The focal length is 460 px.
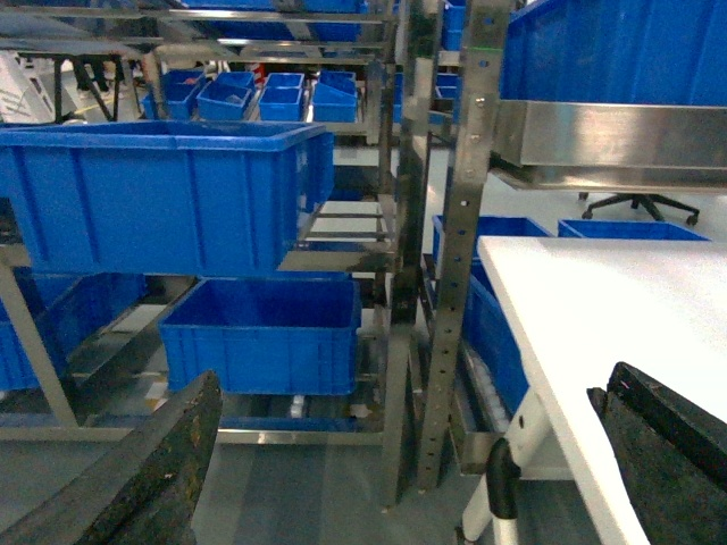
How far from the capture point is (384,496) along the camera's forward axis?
3.394 feet

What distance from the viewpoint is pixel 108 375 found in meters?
1.032

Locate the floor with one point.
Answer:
(341, 223)

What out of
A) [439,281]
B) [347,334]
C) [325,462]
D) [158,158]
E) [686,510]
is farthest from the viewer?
[325,462]

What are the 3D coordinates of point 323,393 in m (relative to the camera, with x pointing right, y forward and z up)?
(-0.114, 1.017, -0.245)

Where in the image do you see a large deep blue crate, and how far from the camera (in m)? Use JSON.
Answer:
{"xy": [159, 193], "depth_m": 0.533}

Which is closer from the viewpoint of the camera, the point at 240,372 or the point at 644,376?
the point at 644,376

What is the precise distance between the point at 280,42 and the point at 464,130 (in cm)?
61.4

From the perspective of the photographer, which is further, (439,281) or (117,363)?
(117,363)

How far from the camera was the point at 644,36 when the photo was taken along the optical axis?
0.499 metres

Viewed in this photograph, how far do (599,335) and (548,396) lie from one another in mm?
106

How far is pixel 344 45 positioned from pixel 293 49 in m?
0.142

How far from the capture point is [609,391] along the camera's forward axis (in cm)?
10.1

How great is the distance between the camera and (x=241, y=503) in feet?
3.519

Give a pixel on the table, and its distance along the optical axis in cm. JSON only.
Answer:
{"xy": [601, 308], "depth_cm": 50.1}

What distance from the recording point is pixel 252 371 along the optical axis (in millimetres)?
999

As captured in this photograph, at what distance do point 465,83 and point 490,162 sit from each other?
0.425 feet

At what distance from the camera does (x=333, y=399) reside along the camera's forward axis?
4.273 ft

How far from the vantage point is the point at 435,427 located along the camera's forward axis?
0.969 metres

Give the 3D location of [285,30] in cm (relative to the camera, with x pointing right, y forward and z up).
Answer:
(-18.9, 96.9, 54.0)
